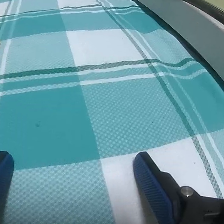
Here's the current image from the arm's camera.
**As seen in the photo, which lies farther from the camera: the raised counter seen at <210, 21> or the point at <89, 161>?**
raised counter seen at <210, 21>

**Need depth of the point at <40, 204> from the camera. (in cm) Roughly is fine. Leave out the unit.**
9

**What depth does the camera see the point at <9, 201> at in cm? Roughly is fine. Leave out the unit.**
9

